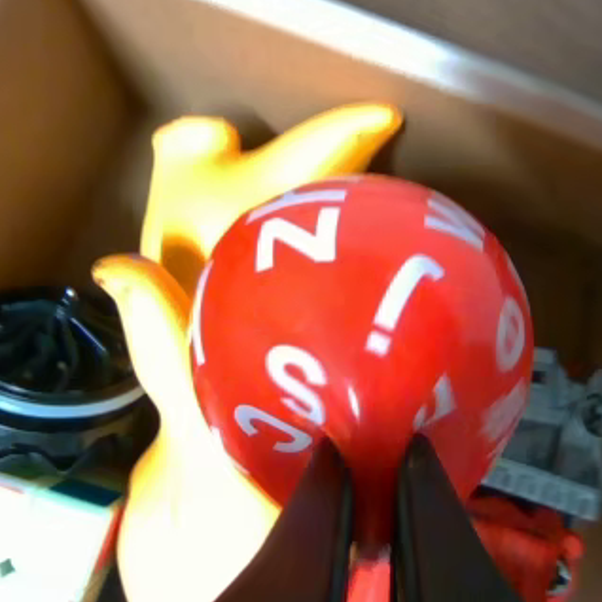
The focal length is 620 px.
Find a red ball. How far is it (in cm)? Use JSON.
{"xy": [364, 347], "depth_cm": 8.7}
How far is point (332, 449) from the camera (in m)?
0.089
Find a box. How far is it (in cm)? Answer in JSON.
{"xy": [99, 33], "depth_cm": 16.7}
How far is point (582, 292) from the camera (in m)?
0.229
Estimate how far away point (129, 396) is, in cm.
15.1
